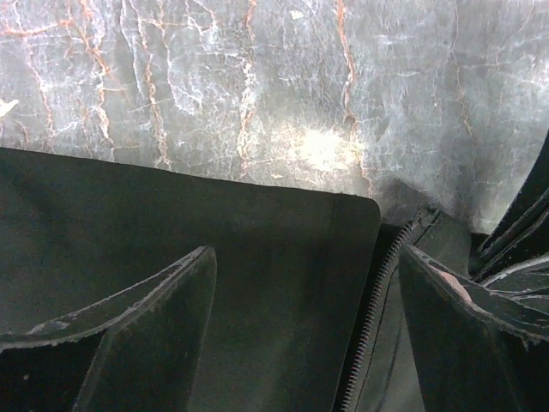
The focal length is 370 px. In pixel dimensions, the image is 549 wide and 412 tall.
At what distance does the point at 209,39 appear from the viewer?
163 mm

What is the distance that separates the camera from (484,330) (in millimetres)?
71

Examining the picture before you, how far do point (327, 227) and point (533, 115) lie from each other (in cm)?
12.3

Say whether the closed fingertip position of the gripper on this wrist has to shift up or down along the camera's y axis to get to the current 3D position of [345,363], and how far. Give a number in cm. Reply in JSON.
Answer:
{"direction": "down", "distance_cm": 5.1}

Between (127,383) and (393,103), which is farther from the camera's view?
(393,103)

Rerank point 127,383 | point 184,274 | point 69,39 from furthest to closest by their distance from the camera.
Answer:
point 69,39, point 184,274, point 127,383

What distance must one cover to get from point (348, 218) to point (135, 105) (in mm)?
105

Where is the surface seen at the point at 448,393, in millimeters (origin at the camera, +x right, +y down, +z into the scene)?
(45, 48, 91)

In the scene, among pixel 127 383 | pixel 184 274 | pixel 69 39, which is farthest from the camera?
pixel 69 39

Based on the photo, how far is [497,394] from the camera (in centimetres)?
6.6

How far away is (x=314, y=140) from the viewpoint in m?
0.17

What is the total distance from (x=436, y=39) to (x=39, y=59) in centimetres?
17.3

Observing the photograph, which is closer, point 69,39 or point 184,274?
point 184,274

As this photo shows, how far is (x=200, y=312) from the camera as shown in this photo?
0.13m

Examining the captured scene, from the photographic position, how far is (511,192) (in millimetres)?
180

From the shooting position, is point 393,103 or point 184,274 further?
point 393,103

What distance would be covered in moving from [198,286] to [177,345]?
2.3 cm

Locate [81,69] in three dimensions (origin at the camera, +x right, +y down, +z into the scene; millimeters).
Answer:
(-79, -56, 160)

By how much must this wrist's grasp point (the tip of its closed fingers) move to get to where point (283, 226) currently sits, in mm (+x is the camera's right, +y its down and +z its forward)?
(-8, -10, 20)

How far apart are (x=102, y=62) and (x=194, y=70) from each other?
3.7 centimetres

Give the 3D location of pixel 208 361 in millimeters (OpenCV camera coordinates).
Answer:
(-29, 70, 169)

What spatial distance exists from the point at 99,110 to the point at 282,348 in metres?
0.13

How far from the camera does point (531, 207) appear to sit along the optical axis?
12.6 centimetres

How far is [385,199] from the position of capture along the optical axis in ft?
0.58

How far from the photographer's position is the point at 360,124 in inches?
6.74

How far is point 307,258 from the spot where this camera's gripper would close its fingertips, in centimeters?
2.2

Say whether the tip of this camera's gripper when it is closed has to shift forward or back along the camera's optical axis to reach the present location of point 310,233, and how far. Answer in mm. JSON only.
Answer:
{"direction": "forward", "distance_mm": 21}
